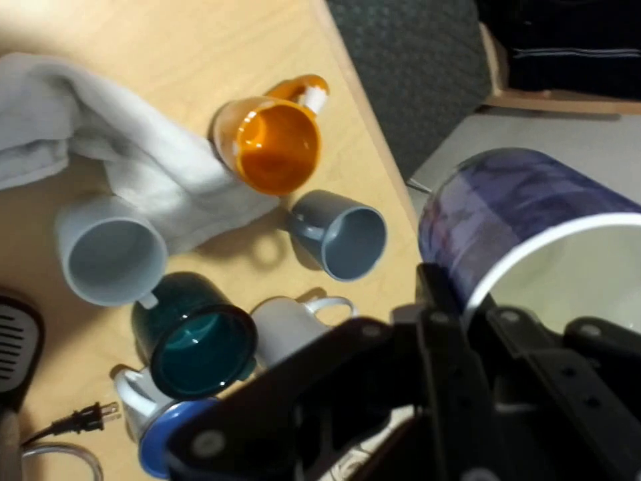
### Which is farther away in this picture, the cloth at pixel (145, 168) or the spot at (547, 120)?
spot at (547, 120)

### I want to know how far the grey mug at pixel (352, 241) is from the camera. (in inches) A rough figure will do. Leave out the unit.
24

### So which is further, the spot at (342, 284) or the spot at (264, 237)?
spot at (342, 284)

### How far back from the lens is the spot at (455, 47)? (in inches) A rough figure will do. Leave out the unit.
42

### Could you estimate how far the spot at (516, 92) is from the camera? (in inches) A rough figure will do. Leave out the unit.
49

